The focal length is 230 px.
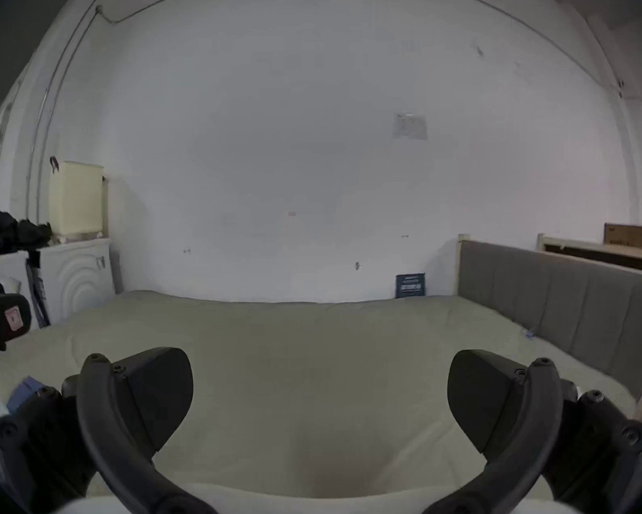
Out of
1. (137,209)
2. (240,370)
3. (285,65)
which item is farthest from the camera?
(137,209)

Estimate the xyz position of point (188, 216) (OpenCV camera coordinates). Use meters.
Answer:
(-0.763, -0.219, 1.176)

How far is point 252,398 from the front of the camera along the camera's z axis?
1.565 feet

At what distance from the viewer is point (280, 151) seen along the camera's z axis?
3.701 ft

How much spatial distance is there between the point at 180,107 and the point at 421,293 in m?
1.859

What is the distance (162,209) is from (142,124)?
0.653 metres

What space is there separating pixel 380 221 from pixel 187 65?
5.377 feet

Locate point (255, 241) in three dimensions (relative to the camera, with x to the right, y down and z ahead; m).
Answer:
(-0.352, -0.082, 1.198)

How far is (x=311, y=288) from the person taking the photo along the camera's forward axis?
1234mm

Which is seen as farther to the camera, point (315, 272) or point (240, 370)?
point (315, 272)

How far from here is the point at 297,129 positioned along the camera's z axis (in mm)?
1111

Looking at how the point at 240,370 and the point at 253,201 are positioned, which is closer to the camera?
the point at 240,370

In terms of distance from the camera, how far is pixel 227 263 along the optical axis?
47.78 inches

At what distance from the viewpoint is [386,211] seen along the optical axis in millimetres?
1184

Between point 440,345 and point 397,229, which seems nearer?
point 440,345

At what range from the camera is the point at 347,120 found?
1.106 m

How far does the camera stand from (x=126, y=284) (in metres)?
1.243

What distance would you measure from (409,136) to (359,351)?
44.54 inches

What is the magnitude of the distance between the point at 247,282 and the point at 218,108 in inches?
40.50

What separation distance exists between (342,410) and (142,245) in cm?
147.4

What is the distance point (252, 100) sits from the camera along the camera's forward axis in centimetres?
107.4

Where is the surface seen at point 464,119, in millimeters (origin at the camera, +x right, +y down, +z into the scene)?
(917, -856, 1097)

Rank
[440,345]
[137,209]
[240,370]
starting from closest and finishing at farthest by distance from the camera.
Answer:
[240,370] → [440,345] → [137,209]
